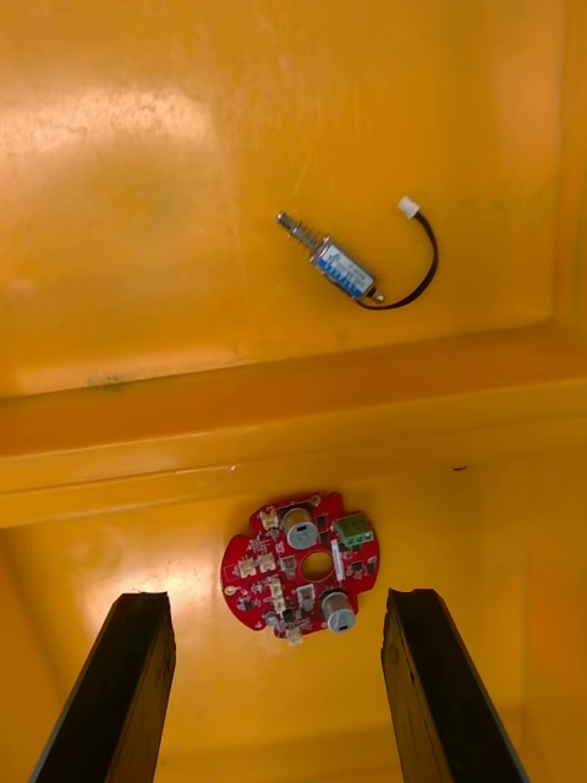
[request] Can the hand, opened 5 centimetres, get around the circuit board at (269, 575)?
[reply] No.
